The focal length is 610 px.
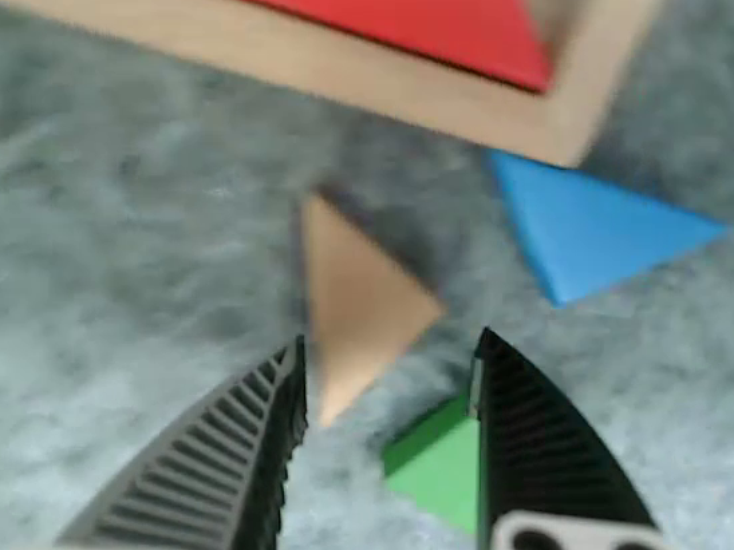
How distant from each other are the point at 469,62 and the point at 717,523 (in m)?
0.15

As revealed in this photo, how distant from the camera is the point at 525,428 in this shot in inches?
3.82

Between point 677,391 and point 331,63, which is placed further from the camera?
point 677,391

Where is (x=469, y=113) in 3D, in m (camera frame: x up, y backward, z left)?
(0.027, -0.100, -0.017)

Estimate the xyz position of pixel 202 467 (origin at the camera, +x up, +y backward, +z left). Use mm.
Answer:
(-29, -90, 24)

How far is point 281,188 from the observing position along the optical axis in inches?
4.35

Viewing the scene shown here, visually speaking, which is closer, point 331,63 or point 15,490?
point 331,63

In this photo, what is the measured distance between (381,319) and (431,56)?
49 mm

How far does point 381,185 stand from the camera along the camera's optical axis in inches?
4.46

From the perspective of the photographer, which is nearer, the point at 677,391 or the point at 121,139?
the point at 121,139

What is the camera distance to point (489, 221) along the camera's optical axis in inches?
4.71

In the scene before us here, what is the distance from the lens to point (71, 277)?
0.11 meters

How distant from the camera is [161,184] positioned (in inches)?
4.19

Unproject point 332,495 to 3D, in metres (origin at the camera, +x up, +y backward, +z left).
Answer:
(-0.054, -0.148, 0.008)

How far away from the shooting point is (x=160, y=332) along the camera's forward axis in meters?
0.12

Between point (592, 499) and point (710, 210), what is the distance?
72 mm

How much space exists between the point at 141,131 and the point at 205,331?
0.133ft

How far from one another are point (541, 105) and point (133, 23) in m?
0.06

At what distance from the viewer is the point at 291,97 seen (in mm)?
103

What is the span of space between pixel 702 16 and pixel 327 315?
85 mm

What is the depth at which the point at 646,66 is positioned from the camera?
0.363ft
